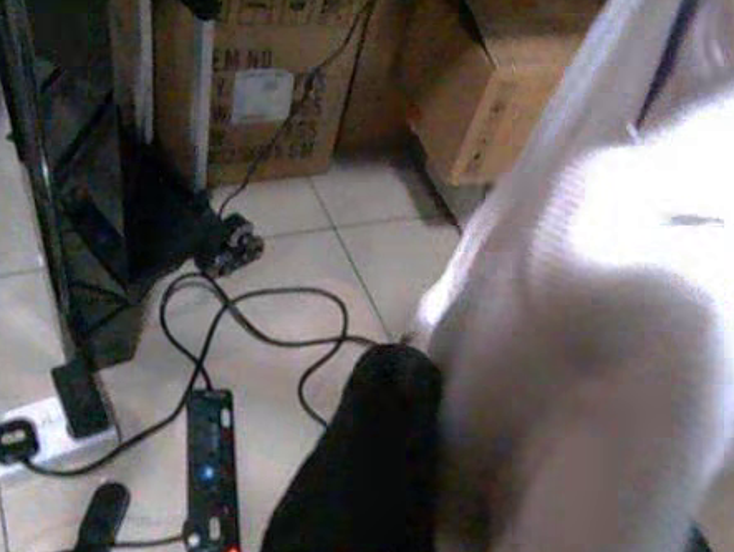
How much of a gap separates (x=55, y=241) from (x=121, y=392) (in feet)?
0.86

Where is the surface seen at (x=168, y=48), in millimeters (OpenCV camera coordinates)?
(-267, -305, 928)

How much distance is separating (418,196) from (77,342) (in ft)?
2.11

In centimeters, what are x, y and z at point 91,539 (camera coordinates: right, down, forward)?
(-31.1, 29.9, 76.6)

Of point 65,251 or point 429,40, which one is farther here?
point 429,40

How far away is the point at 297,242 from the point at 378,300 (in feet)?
0.56

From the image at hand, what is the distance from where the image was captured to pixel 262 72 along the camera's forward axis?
1.03 m

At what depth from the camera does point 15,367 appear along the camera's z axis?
2.936 feet

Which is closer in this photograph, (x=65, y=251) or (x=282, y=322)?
(x=65, y=251)

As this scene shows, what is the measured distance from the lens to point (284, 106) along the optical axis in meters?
1.10

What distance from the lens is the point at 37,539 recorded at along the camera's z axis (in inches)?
30.13

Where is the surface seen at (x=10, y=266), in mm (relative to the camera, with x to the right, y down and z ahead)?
(-506, -13, 984)

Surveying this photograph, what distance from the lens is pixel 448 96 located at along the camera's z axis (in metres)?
0.95

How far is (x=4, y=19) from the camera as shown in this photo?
0.53m

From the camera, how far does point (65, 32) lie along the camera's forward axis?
1.833ft

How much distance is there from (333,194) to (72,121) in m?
0.62

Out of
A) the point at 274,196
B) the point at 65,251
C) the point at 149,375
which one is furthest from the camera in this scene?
the point at 274,196

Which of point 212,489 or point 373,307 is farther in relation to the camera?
point 373,307

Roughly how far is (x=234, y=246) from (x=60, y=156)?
1.280 ft

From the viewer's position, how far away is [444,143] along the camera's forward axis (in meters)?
0.98

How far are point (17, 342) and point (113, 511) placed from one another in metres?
0.28

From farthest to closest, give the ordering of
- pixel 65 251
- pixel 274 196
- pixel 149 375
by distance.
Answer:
pixel 274 196 > pixel 149 375 > pixel 65 251

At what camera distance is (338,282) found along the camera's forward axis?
1.09 m
